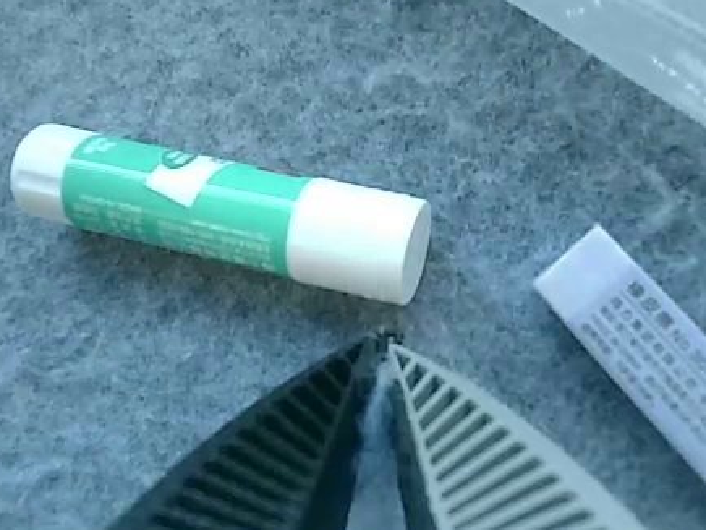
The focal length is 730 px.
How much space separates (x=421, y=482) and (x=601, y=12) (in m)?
0.10

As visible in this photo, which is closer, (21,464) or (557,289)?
(557,289)

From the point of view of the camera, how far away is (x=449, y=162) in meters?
0.15

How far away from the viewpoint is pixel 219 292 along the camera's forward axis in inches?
6.27

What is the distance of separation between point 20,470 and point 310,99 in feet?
0.34

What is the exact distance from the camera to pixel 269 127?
159mm

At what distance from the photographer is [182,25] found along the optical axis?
16.5cm

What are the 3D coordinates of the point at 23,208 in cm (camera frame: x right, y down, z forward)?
(-7.2, -1.2, 16.5)

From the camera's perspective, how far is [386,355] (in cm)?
13.6

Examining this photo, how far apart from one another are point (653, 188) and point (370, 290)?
5.8 cm

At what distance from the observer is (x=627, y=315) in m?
0.13

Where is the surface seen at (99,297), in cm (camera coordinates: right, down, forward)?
(-5.5, 0.7, 16.6)

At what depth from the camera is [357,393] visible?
125mm

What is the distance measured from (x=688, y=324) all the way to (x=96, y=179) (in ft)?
0.38

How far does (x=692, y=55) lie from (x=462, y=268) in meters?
0.06

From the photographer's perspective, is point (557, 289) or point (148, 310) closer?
point (557, 289)

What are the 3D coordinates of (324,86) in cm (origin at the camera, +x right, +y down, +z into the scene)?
(-0.6, -3.8, 15.6)

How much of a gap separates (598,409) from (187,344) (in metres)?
0.09

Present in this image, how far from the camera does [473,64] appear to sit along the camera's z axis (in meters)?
0.15

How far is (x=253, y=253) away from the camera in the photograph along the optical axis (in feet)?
0.48
